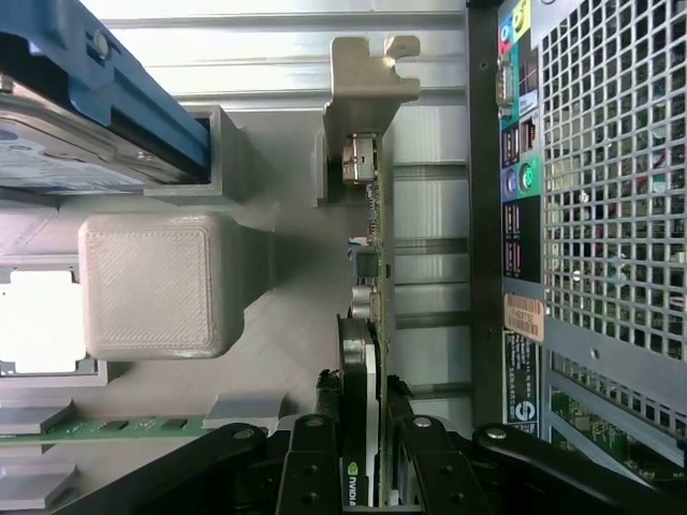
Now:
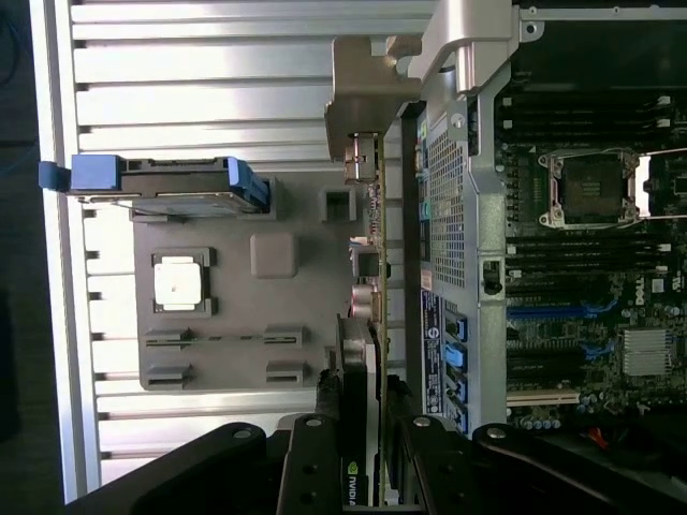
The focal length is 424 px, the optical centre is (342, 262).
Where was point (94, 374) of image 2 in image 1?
out of view
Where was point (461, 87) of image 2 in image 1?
out of view
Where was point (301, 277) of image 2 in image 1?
[279, 307]
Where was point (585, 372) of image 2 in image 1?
out of view
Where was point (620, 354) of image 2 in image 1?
out of view
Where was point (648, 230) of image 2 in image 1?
out of view
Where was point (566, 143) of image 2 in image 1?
out of view
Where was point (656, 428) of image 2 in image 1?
out of view
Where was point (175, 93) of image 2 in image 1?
out of view
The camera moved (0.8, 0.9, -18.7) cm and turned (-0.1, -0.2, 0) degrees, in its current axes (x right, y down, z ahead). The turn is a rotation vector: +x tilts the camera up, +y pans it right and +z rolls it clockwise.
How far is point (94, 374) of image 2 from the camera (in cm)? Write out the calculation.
Same point in image 1: out of view, so can't triangulate
Depth ≈ 41.5 cm
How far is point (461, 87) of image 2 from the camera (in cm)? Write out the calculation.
Same point in image 1: out of view, so can't triangulate
Depth ≈ 25.4 cm
